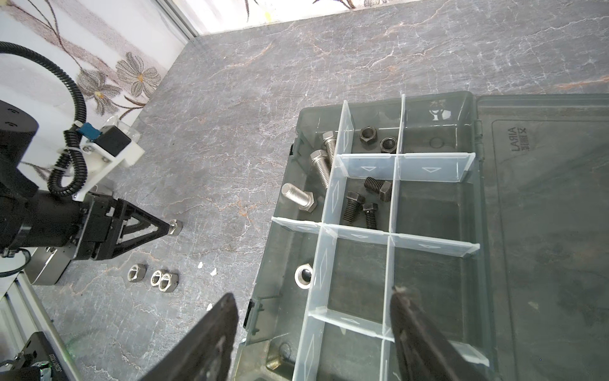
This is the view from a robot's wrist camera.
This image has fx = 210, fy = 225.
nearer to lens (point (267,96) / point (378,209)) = Point (378,209)
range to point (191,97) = 52 centimetres
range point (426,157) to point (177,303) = 36 centimetres
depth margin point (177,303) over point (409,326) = 22 centimetres
